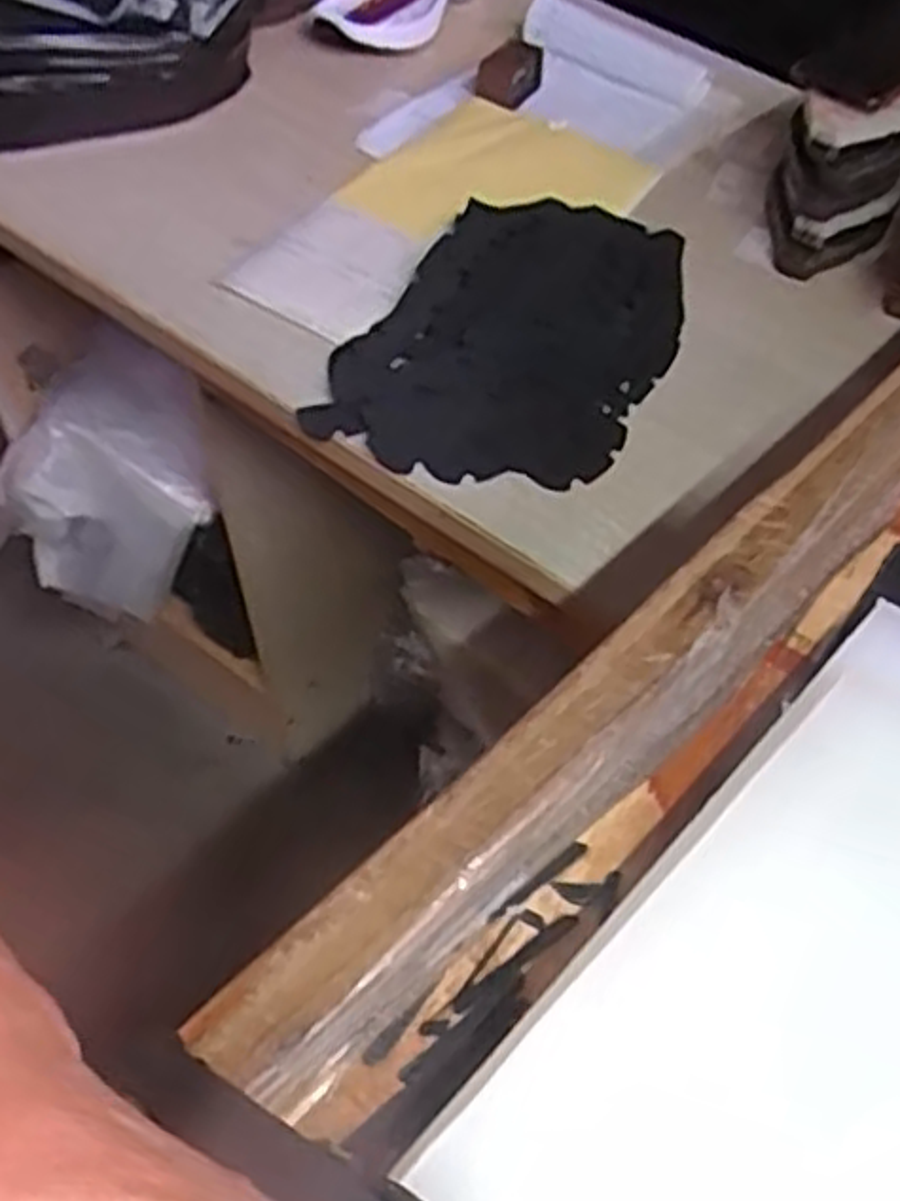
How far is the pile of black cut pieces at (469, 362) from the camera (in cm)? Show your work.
Endpoints: (330, 355), (678, 355)
Actual size ≈ 25.9 cm
Size in the image = 678 − 330 = 348 px
Focal length ≈ 1080 px
Distance from the camera = focal length × actual size ÷ size in the image = 1080 × 25.9 ÷ 348 = 80.4 cm
